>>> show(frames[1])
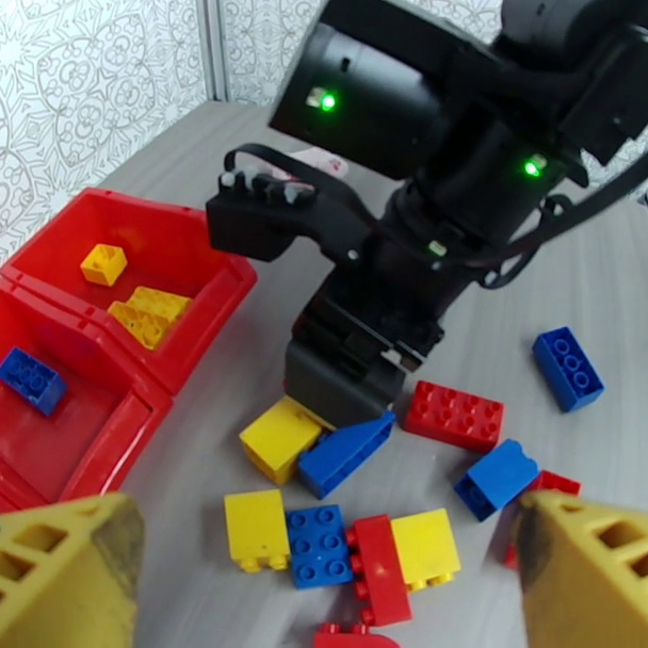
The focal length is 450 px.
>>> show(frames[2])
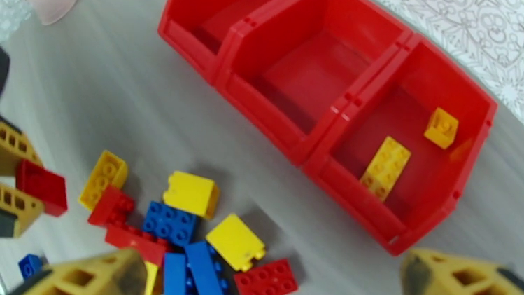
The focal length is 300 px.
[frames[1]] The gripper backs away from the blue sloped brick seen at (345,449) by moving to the left.
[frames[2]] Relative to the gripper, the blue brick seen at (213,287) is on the left.
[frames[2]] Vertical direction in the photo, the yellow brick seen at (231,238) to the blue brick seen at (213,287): down.
